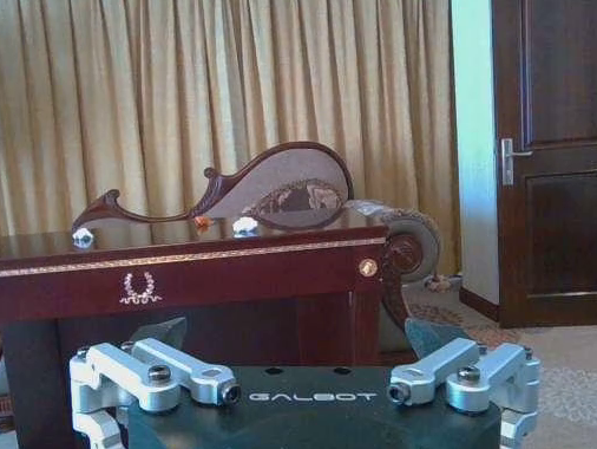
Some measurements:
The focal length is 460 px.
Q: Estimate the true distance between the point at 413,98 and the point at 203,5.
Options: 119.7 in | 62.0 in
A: 62.0 in
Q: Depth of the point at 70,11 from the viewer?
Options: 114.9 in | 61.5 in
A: 114.9 in
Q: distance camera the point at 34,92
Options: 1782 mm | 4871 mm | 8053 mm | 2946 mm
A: 2946 mm
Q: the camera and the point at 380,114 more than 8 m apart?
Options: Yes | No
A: No
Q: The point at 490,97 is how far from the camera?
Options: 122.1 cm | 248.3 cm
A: 248.3 cm
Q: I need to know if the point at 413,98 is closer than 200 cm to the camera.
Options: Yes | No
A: No
